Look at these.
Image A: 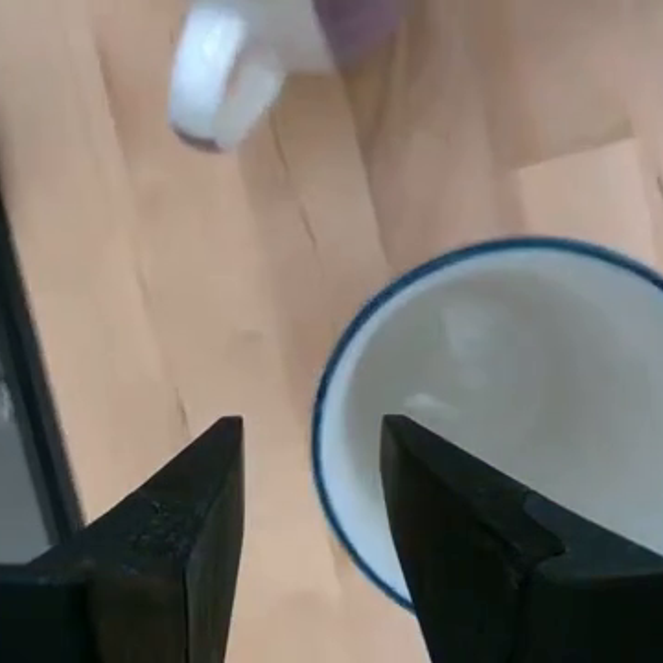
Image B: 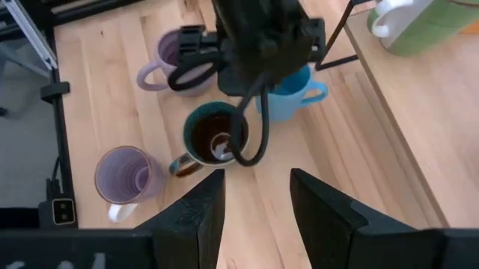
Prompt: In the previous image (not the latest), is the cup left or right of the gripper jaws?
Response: right

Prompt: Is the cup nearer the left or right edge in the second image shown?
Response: left

